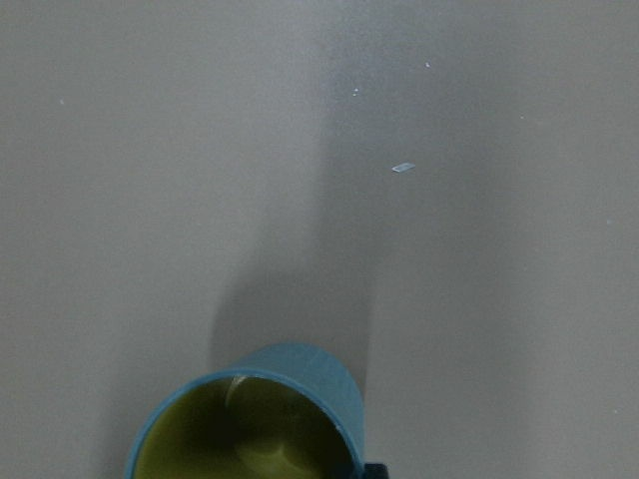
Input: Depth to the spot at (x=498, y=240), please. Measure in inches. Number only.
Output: 10.4
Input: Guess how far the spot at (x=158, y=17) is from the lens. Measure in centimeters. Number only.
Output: 27.6
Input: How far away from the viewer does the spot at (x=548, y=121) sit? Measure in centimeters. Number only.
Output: 27.1
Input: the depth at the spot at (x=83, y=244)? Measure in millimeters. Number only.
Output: 263
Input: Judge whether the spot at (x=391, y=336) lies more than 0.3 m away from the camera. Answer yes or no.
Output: no
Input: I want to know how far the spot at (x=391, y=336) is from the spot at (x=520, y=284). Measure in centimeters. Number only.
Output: 7.9
